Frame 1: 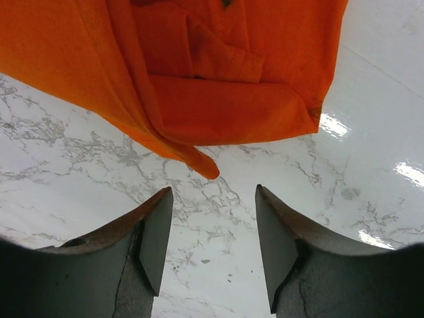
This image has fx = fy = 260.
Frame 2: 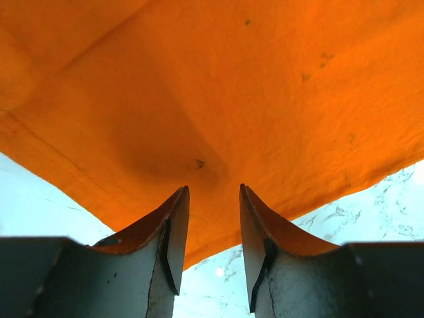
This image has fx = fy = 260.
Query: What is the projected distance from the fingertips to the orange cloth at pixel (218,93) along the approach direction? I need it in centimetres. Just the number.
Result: 3.1
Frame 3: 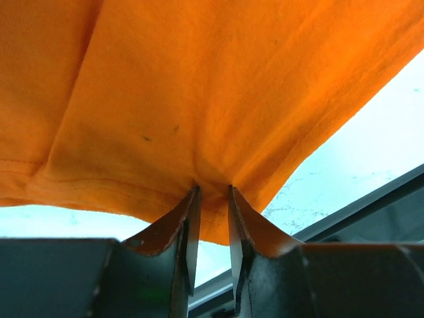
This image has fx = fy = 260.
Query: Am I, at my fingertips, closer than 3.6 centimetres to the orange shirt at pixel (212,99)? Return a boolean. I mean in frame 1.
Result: False
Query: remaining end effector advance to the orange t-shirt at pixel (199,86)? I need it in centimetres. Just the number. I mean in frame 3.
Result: 1.3
